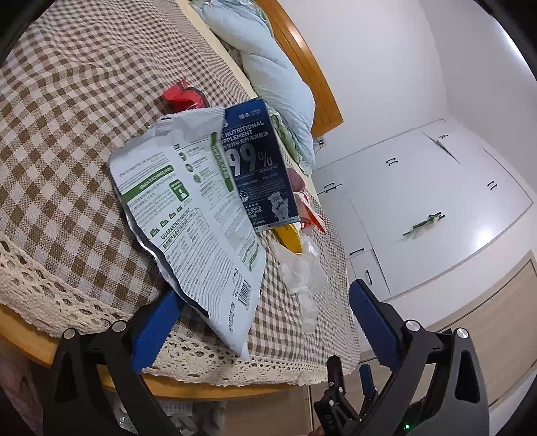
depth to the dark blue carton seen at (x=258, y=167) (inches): 7
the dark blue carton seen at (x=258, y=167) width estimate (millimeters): 51
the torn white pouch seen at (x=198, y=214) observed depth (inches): 6
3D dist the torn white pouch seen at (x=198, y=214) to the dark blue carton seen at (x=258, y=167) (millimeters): 79
